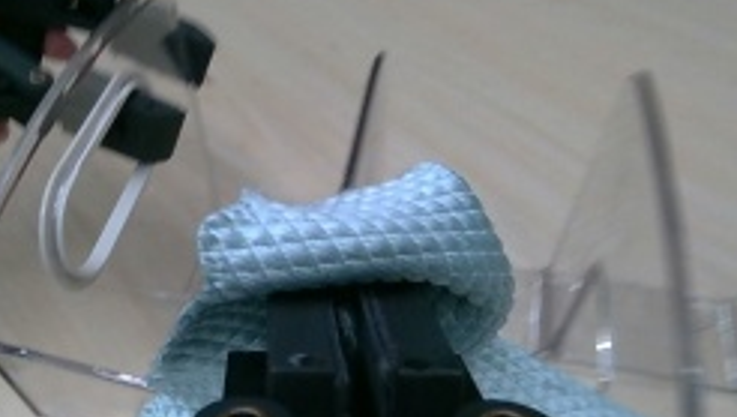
the light blue quilted cloth at x=358, y=247 z-depth:
9.5 cm
measured depth of the surface at x=88, y=121:
18.8 cm
measured depth of the surface at x=346, y=151:
37.5 cm
